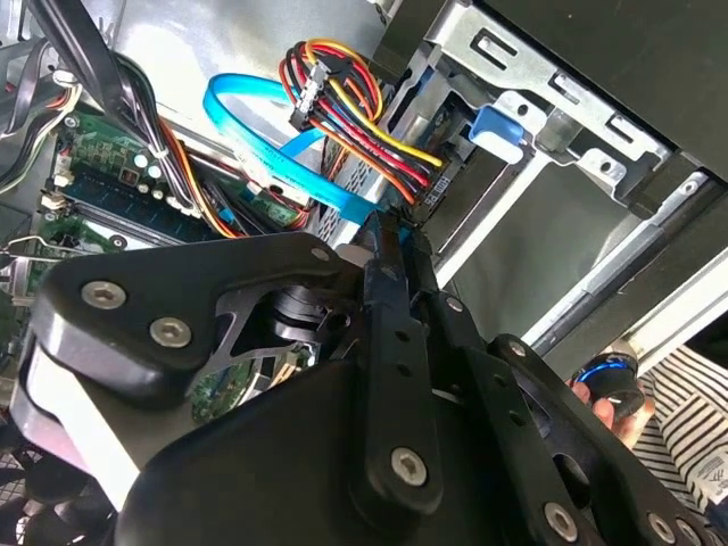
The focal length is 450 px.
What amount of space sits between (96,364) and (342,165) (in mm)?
176

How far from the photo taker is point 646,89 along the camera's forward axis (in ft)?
0.376

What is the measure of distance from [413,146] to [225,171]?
0.140m

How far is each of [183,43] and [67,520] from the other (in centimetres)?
31.3

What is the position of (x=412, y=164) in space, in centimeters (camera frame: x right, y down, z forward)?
(1.7, -3.5, 14.8)

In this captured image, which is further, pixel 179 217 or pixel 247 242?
pixel 179 217

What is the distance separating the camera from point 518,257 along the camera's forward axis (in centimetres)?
23.5

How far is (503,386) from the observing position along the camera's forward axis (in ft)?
0.302

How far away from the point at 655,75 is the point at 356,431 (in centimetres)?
11.4

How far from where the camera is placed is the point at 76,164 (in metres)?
0.278

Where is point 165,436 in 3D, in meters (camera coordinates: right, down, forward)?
(-0.029, 0.024, 0.066)

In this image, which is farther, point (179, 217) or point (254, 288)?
point (179, 217)

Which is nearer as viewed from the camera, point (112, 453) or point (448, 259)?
point (112, 453)

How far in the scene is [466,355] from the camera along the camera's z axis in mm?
97

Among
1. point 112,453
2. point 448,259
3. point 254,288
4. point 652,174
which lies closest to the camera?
point 112,453

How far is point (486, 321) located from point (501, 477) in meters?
0.176

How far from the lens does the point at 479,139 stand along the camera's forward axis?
0.441 ft

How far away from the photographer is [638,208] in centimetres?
14.2

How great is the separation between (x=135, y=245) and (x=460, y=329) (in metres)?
0.272

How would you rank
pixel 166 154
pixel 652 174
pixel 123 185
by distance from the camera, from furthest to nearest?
pixel 123 185
pixel 166 154
pixel 652 174

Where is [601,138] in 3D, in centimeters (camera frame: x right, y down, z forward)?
(7.3, -4.1, 13.7)

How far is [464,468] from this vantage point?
7.6cm

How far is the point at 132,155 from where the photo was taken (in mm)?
279
